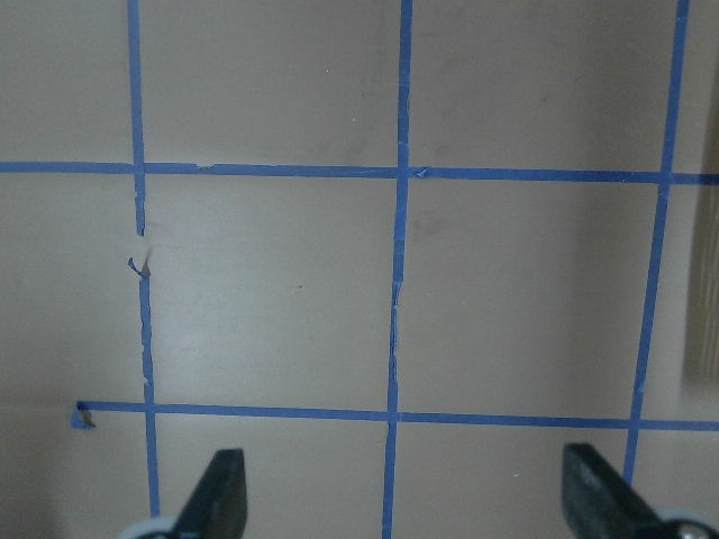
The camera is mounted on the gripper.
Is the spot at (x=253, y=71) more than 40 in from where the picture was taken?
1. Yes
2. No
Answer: 2
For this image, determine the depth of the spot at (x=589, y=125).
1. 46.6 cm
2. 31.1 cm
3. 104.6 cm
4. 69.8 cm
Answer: 1
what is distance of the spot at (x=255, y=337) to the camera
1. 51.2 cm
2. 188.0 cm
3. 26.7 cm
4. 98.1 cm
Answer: 1
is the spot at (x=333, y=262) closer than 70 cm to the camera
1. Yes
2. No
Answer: 1
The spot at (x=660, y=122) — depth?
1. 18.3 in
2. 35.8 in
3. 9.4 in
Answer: 1
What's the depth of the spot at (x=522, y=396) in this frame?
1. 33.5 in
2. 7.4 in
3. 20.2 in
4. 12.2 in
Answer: 3
